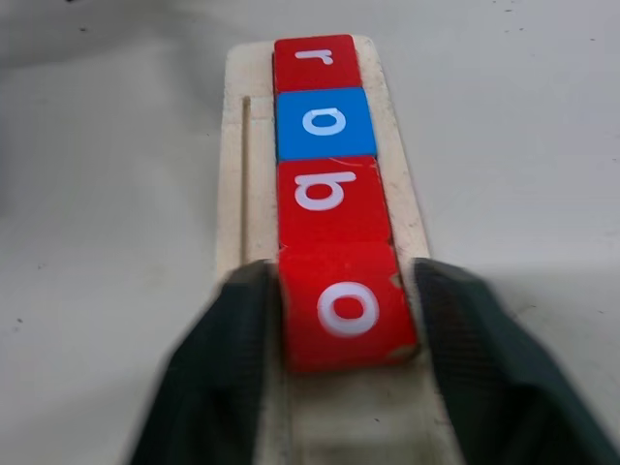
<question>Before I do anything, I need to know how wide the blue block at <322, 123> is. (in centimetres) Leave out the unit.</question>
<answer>3.1</answer>
